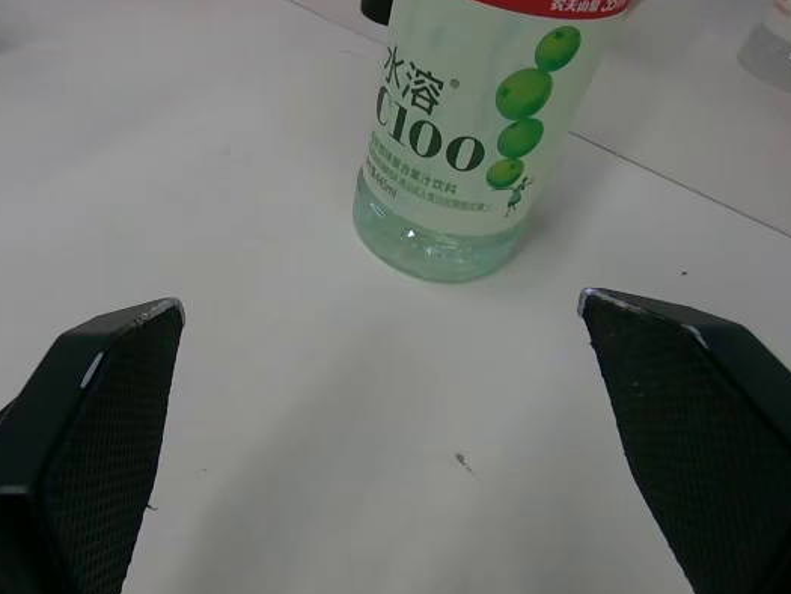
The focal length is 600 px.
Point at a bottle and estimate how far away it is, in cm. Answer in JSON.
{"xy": [513, 3], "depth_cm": 14.5}
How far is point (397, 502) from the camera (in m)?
0.15
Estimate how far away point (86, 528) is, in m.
0.07
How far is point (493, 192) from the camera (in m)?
0.18
